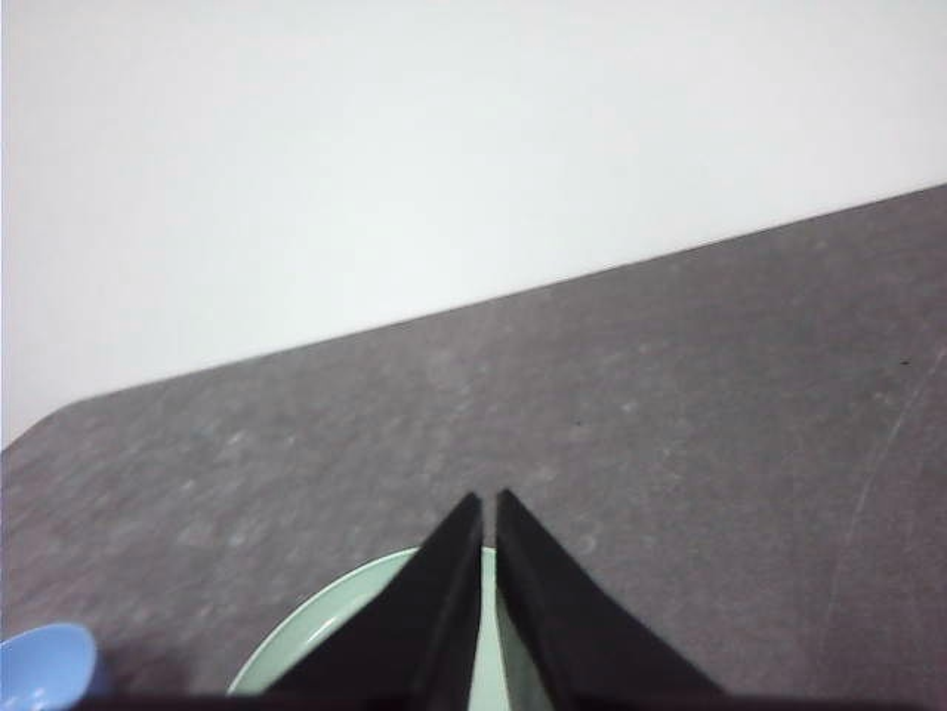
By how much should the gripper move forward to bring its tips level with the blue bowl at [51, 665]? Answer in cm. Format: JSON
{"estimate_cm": 22.1}
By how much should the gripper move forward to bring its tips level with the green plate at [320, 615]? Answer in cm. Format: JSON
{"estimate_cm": 21.7}
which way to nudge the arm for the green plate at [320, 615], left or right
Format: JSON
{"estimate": "left"}
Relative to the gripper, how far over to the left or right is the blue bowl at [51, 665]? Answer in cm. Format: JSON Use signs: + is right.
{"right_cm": -27.8}
